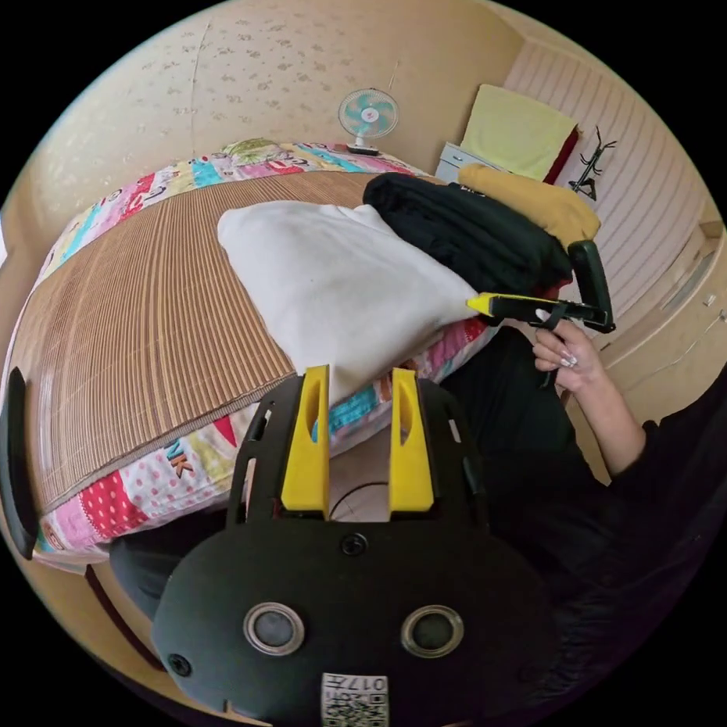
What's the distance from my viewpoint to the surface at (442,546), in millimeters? about 43 mm
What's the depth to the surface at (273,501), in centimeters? about 5.9 cm
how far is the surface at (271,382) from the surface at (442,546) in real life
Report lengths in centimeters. about 30.1 cm
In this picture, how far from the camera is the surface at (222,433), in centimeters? about 26.0 cm
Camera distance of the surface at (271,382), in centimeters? about 30.1 cm
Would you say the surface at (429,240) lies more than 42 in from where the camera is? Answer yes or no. no
